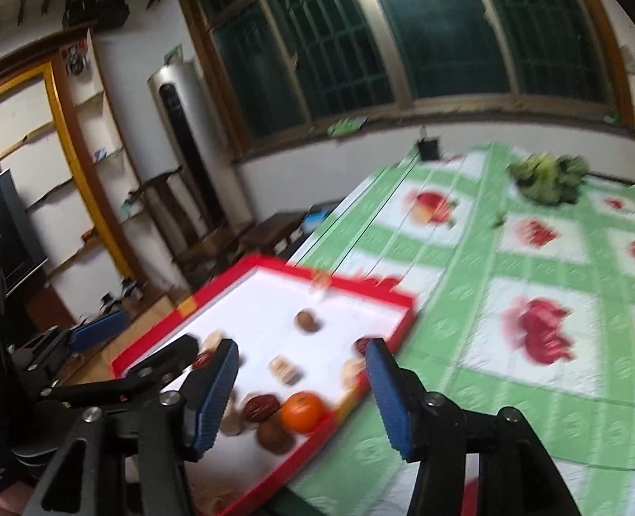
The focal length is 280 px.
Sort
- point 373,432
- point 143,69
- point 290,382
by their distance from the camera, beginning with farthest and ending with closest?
point 143,69 > point 290,382 > point 373,432

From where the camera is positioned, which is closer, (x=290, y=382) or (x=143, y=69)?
(x=290, y=382)

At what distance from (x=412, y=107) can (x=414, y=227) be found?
48.51 inches

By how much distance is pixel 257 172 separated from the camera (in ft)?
6.469

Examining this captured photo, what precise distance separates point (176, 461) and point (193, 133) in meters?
1.919

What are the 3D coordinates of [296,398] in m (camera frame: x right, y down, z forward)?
(-0.014, 0.098, 0.176)

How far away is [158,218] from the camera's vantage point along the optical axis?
149.5cm

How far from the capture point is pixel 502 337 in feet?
0.675

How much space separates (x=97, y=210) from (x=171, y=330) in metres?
1.673

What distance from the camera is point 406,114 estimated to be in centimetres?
126.2

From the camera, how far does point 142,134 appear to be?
1.541m

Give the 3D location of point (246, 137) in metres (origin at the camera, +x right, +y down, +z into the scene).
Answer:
(-0.532, -0.945, 1.970)

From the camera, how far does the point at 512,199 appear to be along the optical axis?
0.413 metres

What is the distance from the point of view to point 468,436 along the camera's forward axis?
0.060 metres

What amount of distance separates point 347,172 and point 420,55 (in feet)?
2.784

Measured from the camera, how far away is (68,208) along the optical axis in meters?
1.266

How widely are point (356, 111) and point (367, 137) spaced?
289mm

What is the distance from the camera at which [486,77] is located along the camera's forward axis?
100.2 centimetres

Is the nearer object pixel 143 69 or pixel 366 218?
pixel 366 218

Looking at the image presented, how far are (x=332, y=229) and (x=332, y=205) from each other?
101.0 centimetres

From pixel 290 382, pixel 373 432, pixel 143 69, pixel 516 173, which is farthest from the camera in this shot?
pixel 143 69

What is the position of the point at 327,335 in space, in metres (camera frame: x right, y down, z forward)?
(0.010, 0.077, 0.269)

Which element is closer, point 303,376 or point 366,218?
point 303,376
